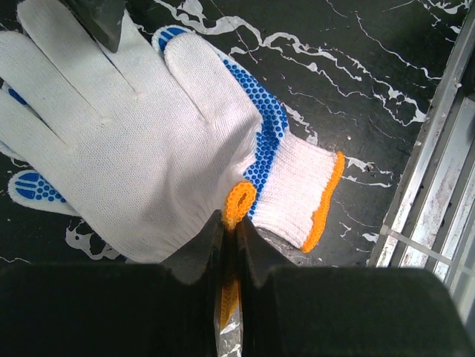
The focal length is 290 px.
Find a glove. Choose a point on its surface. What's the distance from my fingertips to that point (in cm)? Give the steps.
Where the fingertips would meet: pixel (230, 217), depth ≈ 14.9 cm
Glove: pixel (144, 154), depth ≈ 18.6 cm
Ahead = object depth − fingertip depth = 18.6 − 14.9 = 3.7 cm
Right of the fingertips ≈ -5.5 cm
Down from the fingertips ≈ -3.6 cm
Distance = √(ahead² + right² + down²) = √(3.7² + (-5.5)² + (-3.6)²) = 7.5 cm
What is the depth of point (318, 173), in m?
0.202
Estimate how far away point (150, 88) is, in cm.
18.7
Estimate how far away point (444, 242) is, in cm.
23.0
